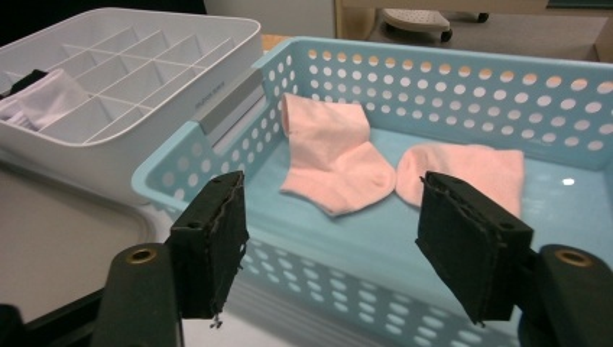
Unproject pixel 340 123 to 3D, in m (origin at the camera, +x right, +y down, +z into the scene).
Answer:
(0.032, -0.046, 0.288)

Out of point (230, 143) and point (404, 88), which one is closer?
point (230, 143)

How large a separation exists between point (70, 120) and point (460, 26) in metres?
2.039

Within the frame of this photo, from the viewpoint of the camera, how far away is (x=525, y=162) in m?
0.263

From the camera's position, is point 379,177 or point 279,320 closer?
point 279,320

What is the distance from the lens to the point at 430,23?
1.665 metres

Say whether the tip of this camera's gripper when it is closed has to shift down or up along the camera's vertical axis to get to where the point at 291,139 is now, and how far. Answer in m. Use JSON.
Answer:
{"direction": "up", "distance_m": 0.036}

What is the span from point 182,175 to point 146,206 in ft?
0.308

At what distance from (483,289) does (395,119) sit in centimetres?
25.1

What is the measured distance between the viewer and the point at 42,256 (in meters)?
0.251

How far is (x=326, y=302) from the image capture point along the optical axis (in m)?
0.182

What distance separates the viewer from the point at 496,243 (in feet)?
0.219

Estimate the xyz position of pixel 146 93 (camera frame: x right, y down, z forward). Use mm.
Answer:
(-187, -95, 369)

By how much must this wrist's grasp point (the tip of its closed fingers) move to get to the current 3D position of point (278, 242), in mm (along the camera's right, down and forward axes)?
(-21, 25, 30)

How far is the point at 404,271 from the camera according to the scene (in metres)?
0.209

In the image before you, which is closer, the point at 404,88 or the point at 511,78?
the point at 511,78

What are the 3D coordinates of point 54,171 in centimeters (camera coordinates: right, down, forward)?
(-24.6, -0.2, 30.6)

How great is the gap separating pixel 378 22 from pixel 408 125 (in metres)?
1.918

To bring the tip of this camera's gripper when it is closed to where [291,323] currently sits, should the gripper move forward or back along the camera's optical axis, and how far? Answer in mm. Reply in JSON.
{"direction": "forward", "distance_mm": 83}

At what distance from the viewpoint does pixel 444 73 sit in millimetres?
257

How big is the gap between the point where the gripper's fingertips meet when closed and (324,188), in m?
0.148

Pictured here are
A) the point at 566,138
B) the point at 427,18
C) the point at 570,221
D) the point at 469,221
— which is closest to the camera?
the point at 469,221

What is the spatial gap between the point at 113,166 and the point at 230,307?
0.453ft

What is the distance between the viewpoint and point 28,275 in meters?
0.240

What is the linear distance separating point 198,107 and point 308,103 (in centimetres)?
10.1

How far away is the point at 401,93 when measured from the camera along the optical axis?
0.933 ft

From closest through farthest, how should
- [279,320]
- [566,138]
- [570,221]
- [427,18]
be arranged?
[279,320]
[570,221]
[566,138]
[427,18]
